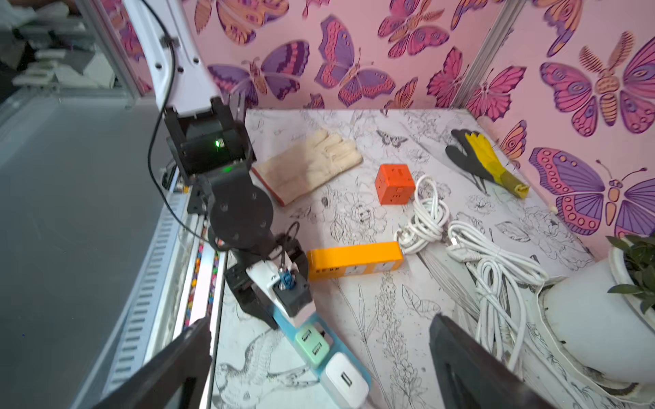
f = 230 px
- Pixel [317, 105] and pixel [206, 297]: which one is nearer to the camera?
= pixel [206, 297]
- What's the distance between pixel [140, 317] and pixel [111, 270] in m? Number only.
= 0.099
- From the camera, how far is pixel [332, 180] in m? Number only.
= 0.531
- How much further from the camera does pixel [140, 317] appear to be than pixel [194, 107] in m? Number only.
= 0.108
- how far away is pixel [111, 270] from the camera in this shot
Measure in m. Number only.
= 0.373
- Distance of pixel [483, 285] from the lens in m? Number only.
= 0.388
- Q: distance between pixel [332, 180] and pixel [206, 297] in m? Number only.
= 0.325
